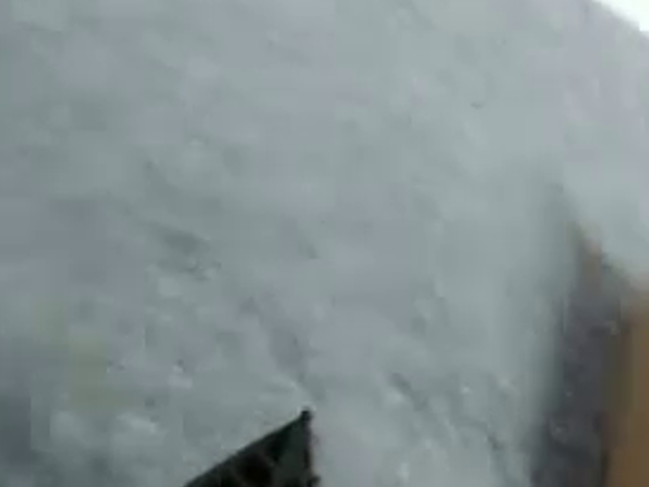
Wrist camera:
In this photo, does the spot at (643, 478) lie less than 20 cm from the point the shot was taken from? Reply YES or NO. Answer: NO
How far is the spot at (372, 245) from me, looking through this camera? Answer: 31.4 cm
How far are the spot at (241, 302) and the spot at (643, 478) from each other? Answer: 13.0 cm
Next, the distance between the spot at (614, 476) and the spot at (372, 245). Answer: 10.2 cm
What's the camera depth reading for the spot at (619, 386)? Answer: 35.1 cm
Could you estimate how much farther the spot at (348, 119) is from the camera than the spot at (243, 326)? Answer: 7.3 cm
Now find how far the spot at (243, 326) is from the spot at (619, 386). Answer: 14.7 cm
